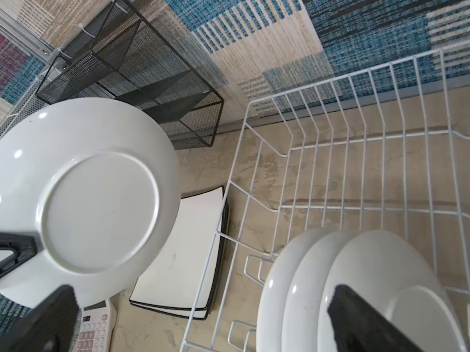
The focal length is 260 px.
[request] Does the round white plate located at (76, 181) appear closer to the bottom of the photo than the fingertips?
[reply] No.
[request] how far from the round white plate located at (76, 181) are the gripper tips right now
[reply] 16.9 centimetres from the fingertips.
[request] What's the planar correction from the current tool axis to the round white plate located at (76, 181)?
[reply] It's 10.5 centimetres to the left and 3.3 centimetres down in the gripper's frame.
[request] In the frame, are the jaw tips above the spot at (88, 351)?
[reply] Yes.
